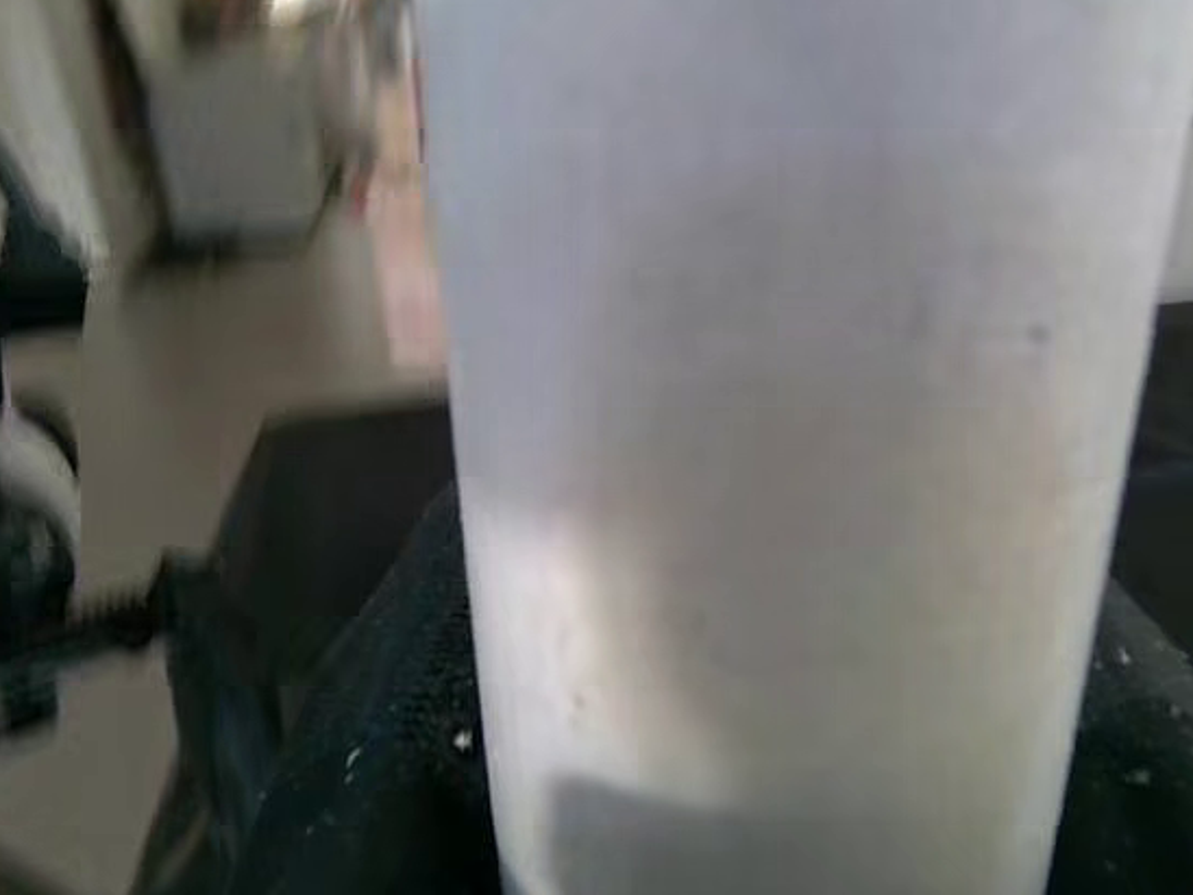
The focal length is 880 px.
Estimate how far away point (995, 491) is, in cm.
5.7
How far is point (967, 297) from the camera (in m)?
0.053
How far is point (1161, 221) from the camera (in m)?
0.057
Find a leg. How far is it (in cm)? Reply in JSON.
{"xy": [813, 353], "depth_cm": 5.4}
